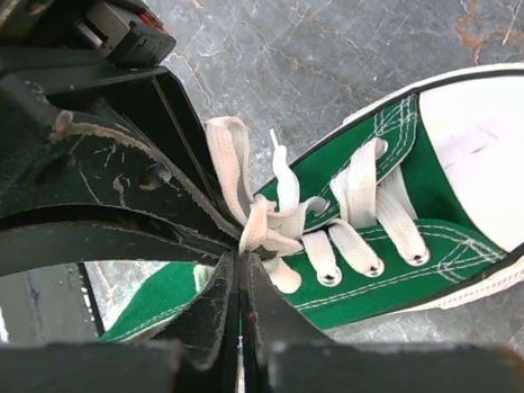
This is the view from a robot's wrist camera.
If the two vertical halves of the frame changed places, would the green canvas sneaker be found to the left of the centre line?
Yes
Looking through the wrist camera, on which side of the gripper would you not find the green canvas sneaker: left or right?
Left
